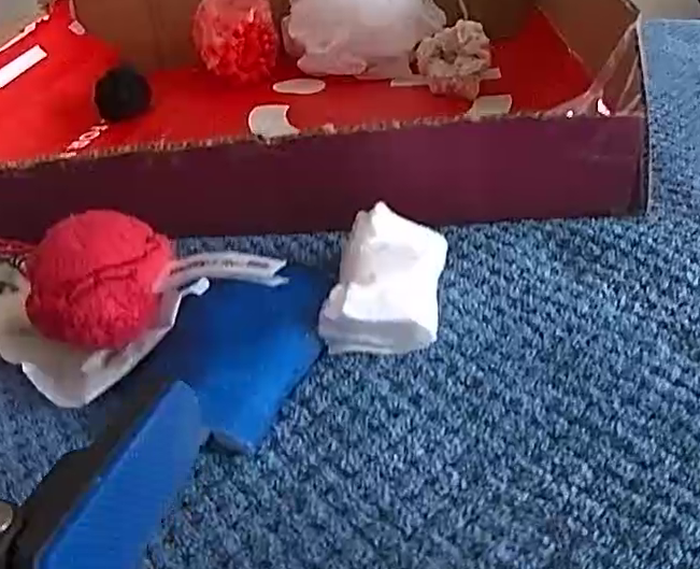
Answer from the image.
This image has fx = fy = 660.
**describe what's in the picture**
A gripper with blue pads is over a blue textured surface with a red yarn ball and a crumpled white bundle, in front of a shallow cardboard box holding several soft-looking items.

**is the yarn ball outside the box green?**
No, the yarn ball outside the box is red.

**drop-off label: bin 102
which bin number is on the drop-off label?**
bin 102

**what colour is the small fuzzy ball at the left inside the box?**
black

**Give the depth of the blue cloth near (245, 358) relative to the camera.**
16.5 cm

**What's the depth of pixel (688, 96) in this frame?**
30.2 cm

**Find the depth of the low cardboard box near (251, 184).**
21.9 cm

